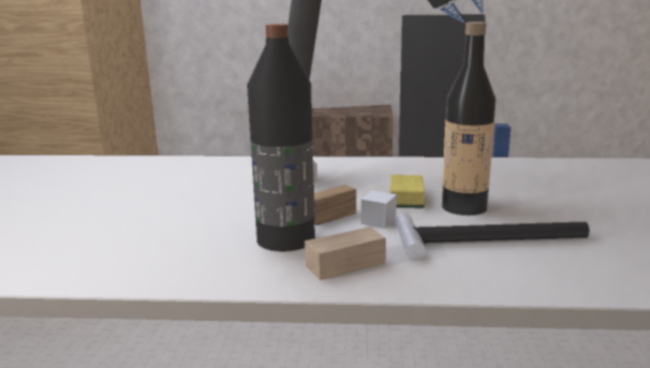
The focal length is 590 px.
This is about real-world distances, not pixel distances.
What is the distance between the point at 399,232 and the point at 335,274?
0.142 metres

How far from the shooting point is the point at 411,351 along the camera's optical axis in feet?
6.305

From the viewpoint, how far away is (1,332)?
2080 mm

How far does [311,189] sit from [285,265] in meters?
0.115

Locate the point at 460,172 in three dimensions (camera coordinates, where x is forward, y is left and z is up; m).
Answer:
(0.931, -0.216, 0.019)

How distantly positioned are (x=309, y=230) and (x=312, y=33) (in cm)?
37.5

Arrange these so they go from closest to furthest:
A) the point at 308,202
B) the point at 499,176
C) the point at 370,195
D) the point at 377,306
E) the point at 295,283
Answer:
1. the point at 377,306
2. the point at 295,283
3. the point at 308,202
4. the point at 370,195
5. the point at 499,176

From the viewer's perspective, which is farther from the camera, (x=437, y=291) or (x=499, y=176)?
(x=499, y=176)

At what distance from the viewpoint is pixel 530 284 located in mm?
736

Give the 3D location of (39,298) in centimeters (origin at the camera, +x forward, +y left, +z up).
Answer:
(73.3, 35.4, -14.2)

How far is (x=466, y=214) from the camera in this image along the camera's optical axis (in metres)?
0.950

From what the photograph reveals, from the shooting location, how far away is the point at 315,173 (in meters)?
1.115

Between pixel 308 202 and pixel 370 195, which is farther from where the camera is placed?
pixel 370 195

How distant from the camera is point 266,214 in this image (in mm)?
826

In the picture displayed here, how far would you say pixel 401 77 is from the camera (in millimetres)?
2192

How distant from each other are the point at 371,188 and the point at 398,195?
0.110 m

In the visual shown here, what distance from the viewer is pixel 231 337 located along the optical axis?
2.019 metres
